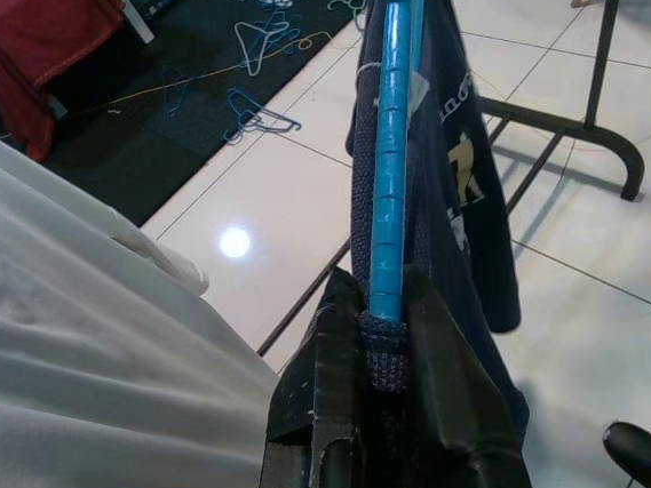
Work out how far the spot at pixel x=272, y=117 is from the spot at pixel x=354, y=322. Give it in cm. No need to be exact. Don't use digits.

one hundred twenty-four centimetres

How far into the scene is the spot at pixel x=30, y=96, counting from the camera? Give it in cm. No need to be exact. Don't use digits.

one hundred thirty-five centimetres

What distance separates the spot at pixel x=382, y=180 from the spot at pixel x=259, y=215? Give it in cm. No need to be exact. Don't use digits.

one hundred one centimetres

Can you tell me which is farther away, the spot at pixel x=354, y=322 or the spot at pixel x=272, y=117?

the spot at pixel x=272, y=117

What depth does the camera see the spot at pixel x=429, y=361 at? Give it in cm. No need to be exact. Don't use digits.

seven centimetres

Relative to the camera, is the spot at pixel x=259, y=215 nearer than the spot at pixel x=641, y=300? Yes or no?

no

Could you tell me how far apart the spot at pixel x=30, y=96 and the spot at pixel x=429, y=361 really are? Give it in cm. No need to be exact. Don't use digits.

one hundred sixty-one centimetres

